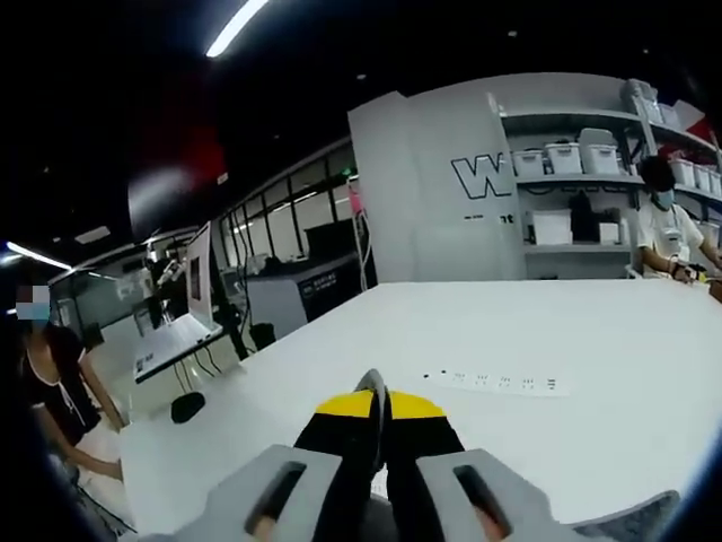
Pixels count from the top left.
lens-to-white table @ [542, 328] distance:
0.438 m
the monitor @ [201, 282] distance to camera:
0.491 m
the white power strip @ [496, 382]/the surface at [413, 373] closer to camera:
the white power strip @ [496, 382]
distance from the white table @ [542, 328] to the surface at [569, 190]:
2.062 m
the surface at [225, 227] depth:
5.190 m
